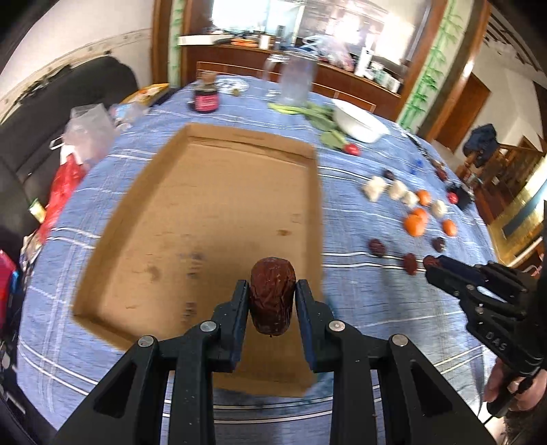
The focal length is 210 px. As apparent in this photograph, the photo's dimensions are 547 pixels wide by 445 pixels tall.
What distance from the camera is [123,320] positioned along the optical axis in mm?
144

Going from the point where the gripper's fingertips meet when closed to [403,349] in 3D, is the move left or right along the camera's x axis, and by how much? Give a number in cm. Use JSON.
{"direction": "right", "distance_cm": 5.0}

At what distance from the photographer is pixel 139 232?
0.199 m

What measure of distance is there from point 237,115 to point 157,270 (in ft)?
1.139

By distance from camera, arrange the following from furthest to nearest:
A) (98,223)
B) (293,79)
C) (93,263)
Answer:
(293,79), (98,223), (93,263)

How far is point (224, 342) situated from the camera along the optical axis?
7.1cm

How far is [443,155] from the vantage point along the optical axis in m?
3.005

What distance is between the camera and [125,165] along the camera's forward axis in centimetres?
24.5

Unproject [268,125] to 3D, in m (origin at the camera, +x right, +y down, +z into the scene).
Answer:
(-0.009, -0.209, 0.380)

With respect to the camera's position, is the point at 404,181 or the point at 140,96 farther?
the point at 140,96

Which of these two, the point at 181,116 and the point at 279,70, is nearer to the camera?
the point at 181,116

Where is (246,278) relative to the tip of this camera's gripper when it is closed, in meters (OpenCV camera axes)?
(-0.024, 0.011, 0.064)

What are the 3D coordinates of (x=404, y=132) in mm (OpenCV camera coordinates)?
(458, -339, 566)

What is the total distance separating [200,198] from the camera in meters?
0.240

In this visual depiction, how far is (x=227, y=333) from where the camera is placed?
75mm

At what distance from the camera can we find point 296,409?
132mm

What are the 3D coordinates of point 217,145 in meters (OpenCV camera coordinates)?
(-0.087, -0.133, 0.303)

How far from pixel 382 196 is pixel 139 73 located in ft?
5.037

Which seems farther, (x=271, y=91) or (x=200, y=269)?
(x=271, y=91)

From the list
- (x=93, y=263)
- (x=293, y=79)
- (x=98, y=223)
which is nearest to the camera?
(x=93, y=263)

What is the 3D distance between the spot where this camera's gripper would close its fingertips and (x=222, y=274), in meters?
0.078

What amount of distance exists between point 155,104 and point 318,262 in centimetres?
112.1

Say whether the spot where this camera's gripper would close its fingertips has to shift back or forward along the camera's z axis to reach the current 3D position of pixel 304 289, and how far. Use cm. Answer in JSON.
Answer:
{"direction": "back", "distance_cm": 2.0}

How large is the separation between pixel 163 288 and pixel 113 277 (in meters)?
0.062

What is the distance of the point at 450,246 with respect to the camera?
0.955 ft

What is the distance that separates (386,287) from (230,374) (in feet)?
0.640

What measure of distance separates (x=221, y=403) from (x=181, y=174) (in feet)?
0.883
